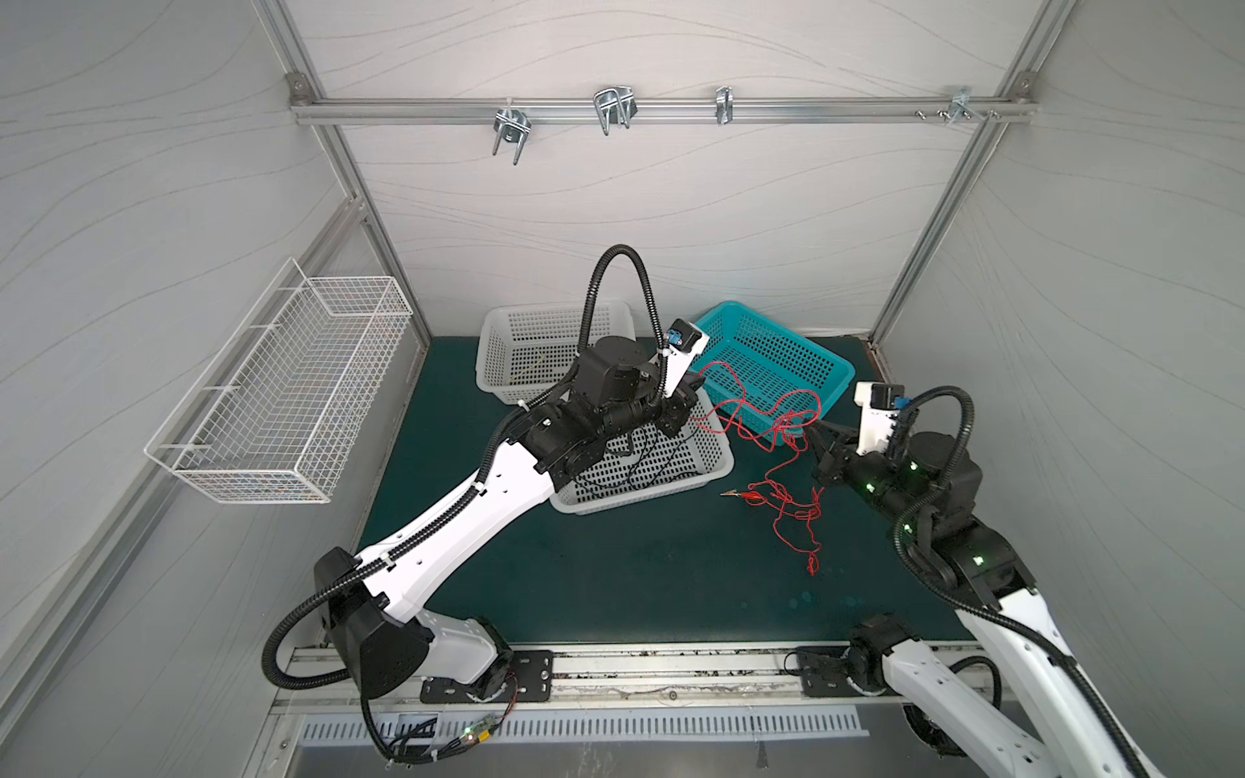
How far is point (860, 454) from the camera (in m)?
0.59
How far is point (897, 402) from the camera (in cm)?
57.0
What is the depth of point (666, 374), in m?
0.55
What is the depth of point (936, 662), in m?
0.61
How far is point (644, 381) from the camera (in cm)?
51.9
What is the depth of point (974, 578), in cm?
46.7
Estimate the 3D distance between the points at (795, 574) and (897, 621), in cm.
19.7
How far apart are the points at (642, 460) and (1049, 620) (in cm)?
66.9
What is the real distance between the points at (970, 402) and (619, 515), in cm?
63.6
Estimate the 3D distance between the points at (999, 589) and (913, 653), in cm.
23.8
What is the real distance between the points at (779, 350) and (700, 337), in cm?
64.1
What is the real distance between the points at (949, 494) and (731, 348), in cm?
78.2
